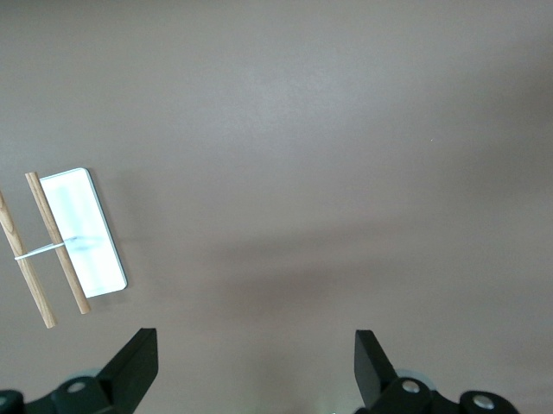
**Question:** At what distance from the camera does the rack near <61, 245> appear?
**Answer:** 0.530 meters

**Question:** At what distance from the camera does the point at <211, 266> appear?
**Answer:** 0.628 meters

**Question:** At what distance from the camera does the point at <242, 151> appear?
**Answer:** 0.582 meters

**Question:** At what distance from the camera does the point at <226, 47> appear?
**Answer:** 0.549 meters

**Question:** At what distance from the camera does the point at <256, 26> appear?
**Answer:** 0.541 meters

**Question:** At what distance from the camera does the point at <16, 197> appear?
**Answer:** 0.617 meters

